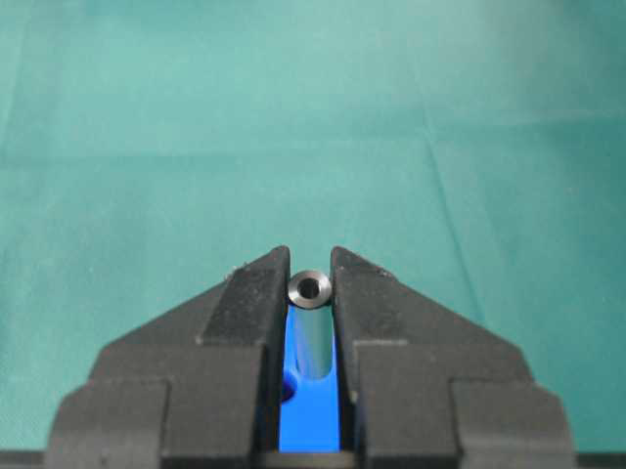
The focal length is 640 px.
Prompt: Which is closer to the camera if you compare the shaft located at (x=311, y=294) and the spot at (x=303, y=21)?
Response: The shaft located at (x=311, y=294)

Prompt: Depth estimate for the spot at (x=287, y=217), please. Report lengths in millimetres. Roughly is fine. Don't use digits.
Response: Three hundred thirty-two millimetres

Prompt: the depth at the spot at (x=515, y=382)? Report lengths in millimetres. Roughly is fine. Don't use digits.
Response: Eighty-four millimetres

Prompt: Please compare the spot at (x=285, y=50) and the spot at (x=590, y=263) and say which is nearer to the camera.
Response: The spot at (x=590, y=263)

